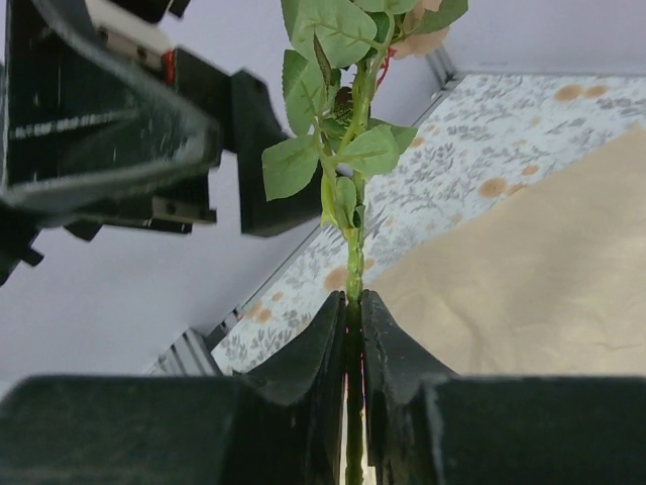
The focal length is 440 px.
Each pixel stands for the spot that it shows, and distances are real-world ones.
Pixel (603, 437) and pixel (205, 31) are 30.2 in apart.
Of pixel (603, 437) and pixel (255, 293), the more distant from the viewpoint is pixel (255, 293).
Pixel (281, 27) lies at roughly 29.0 in from the camera.
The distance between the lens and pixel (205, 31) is 27.1 in.
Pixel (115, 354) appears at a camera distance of 30.8 in.
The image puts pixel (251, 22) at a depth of 28.1 in.
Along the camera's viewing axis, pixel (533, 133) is 24.5 in out.
